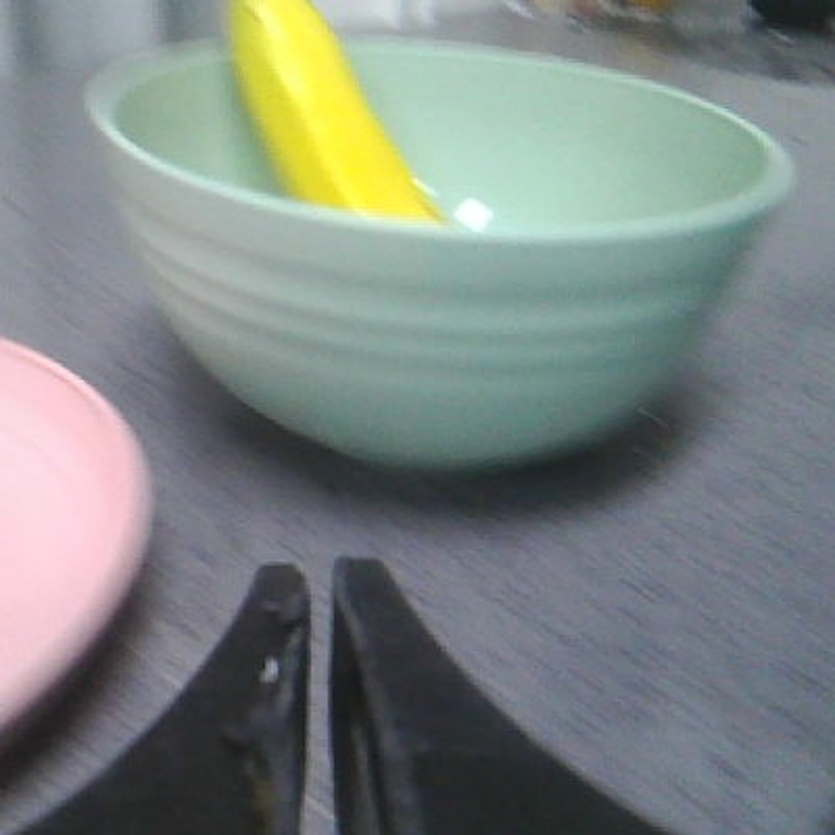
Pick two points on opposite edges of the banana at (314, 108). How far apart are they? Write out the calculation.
True span ≈ 3.9 cm
Endpoints: (261, 139), (359, 82)
Apparent span = √((359 - 261)² + (139 - 82)²) = 113 px
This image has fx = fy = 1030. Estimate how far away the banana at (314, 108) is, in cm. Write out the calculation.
Distance from the camera = focal length × true span / apparent span = 1030 × 3.9 / 113 = 35.5 cm
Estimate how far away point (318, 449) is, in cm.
31.7
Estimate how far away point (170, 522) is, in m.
0.28
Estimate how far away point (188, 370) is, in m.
0.36
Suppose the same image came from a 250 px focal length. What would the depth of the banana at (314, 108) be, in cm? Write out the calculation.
Distance from the camera = focal length × true span / apparent span = 250 × 3.9 / 113 = 8.6 cm
